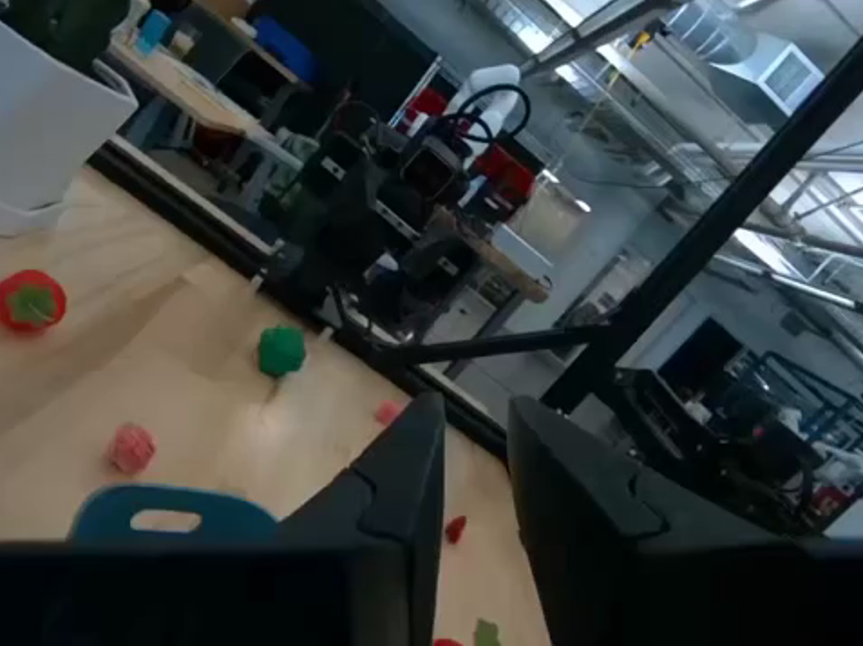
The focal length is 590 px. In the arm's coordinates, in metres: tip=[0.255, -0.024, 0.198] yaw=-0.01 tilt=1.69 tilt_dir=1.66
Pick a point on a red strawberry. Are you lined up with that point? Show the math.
Red strawberry: pixel (28, 295)
Where the gripper would land if lowered straight down: below the picture
Offset right in the picture ≈ -0.193 m
Offset up in the picture ≈ 0.263 m
Picture right, in the arm's axes = (cos(yaw), sin(yaw)) = (cos(-0.01), sin(-0.01)) = (1.000, -0.010)
Picture up, in the arm's axes = (-sin(yaw), cos(yaw)) = (0.010, 1.000)
Move = offset right × picture right + offset up × picture up = -0.193 × (1.000, -0.010) + 0.263 × (0.010, 1.000) = (-0.190, 0.265) m
Target = tip + move = (0.255, -0.024) + (-0.190, 0.265) = (0.065, 0.241) m
Distance to move = √((-0.190)² + 0.265²) = 0.326 m
Lined up (within 0.02 m)? 0.326 ≥ 0.02, so no
